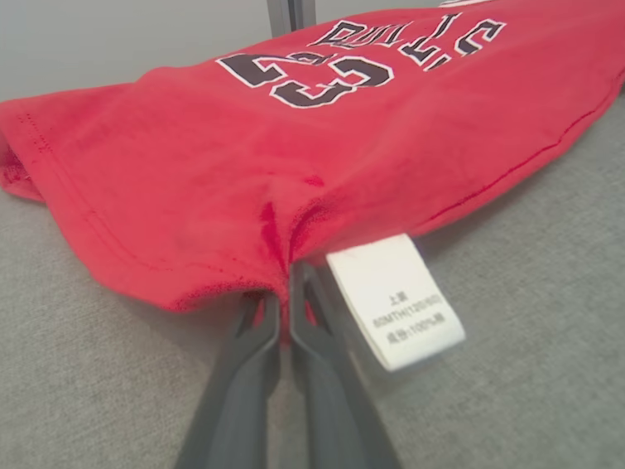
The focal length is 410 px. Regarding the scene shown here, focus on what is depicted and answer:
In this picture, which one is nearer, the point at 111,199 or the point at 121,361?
the point at 121,361

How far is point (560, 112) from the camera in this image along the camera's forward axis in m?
0.172

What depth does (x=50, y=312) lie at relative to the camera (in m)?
0.166

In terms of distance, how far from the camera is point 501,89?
0.559 ft

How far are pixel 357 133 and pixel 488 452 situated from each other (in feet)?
0.386

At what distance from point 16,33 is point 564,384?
0.494 meters

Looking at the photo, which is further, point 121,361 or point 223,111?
point 223,111

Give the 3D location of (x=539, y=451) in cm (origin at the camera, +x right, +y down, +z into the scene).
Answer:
(6.1, 5.9, 11.5)

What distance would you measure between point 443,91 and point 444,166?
4.2 centimetres

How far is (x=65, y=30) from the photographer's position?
384 millimetres

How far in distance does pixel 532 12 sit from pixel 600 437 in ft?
0.656

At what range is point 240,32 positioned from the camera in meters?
0.468

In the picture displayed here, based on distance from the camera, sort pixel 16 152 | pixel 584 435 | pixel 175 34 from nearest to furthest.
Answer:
1. pixel 584 435
2. pixel 16 152
3. pixel 175 34

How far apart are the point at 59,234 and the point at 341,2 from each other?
0.460m

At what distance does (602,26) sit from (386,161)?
144 mm

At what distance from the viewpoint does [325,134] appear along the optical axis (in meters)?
0.170

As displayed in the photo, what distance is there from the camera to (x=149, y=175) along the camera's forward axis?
7.27 inches

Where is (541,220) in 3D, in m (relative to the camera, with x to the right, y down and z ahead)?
(0.088, -0.005, 0.161)

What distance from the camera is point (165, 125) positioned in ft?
0.658

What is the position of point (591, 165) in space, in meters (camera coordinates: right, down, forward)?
(0.119, -0.029, 0.177)

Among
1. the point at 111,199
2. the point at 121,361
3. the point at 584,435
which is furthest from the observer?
the point at 111,199

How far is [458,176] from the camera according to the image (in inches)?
5.69

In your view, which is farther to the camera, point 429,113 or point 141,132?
point 141,132
